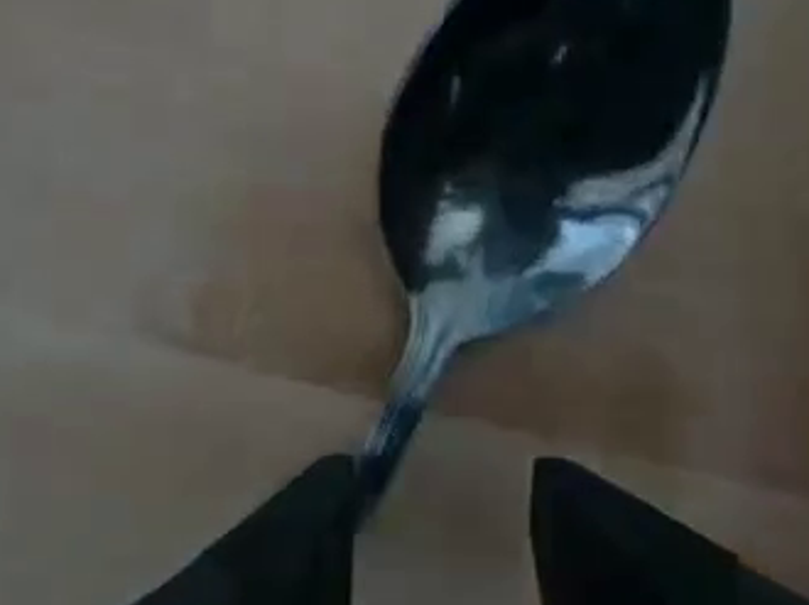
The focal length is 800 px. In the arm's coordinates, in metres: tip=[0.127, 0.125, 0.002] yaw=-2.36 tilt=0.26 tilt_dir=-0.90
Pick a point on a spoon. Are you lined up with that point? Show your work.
Spoon: pixel (565, 106)
Spot straight below the gripper: (437, 468)
Gap right in the image: about 0.017 m
Gap up in the image: about 0.052 m
Image right, in the arm's axes = (cos(yaw), sin(yaw)) = (cos(-2.36), sin(-2.36)) = (-0.710, -0.704)
Image up, in the arm's axes = (-sin(yaw), cos(yaw)) = (0.704, -0.710)
Move = gap right * image right + gap up * image up = 0.017 * (-0.710, -0.704) + 0.052 * (0.704, -0.710) = (0.025, -0.049) m
New position = tip + move = (0.127, 0.125) + (0.025, -0.049) = (0.152, 0.076) m
Length of the move = sqrt(0.025^2 + (-0.049)^2) = 0.055 m
Lined up (within 0.02 m)? 0.055 >= 0.02, so no
